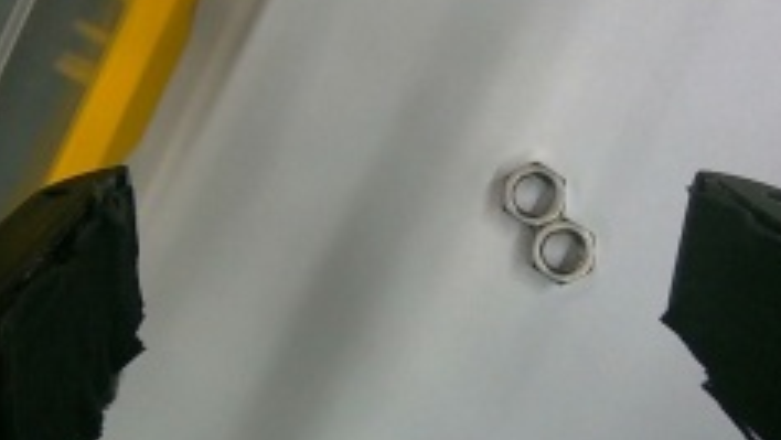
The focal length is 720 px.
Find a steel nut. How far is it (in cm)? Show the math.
Location: (537, 210)
Edge pixels: (534, 163), (534, 226)
Size in pixels = 226 - 163 = 63 px
Real size ≈ 2.2 cm
Distance from the camera = focal length × real size / size in pixels = 720 × 2.2 / 63 = 25.1 cm
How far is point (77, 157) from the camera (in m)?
0.26
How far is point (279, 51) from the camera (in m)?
0.27
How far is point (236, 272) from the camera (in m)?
0.27
